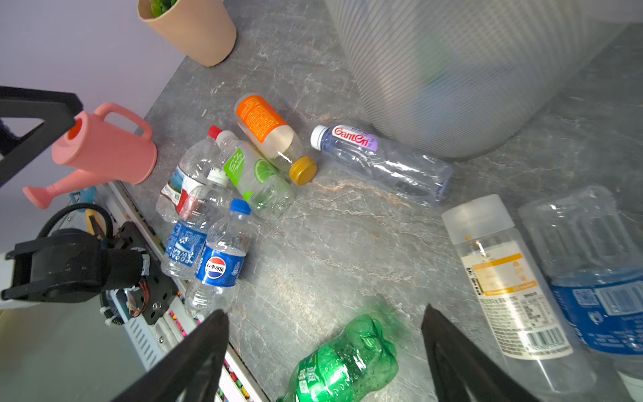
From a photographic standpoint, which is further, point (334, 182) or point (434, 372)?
point (334, 182)

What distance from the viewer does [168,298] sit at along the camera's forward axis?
379 mm

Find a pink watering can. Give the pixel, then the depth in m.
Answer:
[104, 149], 0.405 m

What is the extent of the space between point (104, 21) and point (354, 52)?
1.878ft

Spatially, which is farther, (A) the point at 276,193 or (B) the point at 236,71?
(B) the point at 236,71

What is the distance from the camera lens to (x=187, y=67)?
526mm

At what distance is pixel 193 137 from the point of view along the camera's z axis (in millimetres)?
463

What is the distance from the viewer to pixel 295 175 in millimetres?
313

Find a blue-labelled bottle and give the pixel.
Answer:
(591, 264)

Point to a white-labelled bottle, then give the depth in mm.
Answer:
(504, 278), 199 mm

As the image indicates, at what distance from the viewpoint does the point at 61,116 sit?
169 mm

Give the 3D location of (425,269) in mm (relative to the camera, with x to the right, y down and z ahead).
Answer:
(120, 86, 271)

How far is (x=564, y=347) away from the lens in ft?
0.584

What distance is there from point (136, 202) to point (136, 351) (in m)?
0.263

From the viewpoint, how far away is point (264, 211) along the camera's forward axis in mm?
315

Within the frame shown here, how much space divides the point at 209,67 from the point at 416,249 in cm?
53.7

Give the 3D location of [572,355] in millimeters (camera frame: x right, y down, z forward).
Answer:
(194, 120, 177)

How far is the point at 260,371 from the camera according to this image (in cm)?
30.8

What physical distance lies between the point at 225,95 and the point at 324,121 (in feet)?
0.770

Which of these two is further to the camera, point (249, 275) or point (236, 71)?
point (236, 71)
